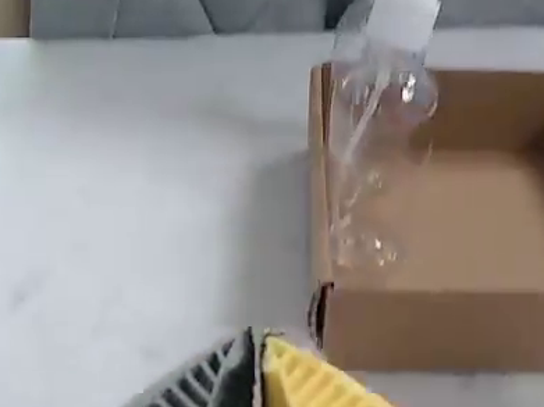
How far from the camera would you say the box at (522,217) is?
Answer:
36.0 cm
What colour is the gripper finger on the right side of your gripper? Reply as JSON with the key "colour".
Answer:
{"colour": "yellow"}
I need to know: is point (173,121) nearer the camera than point (146,206) is?
Answer:
no
So how far away from us is point (483,189) in this picture?
Answer:
37.9 cm
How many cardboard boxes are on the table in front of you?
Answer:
Just one box
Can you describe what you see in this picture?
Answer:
A clear plastic item with a thin tube inside is over the left side of an open brown cardboard box on a white surface, with ridged gripper fingers at the bottom of the view.
What's the z-distance of point (61,235) from the camera?
Answer:
34.9 cm
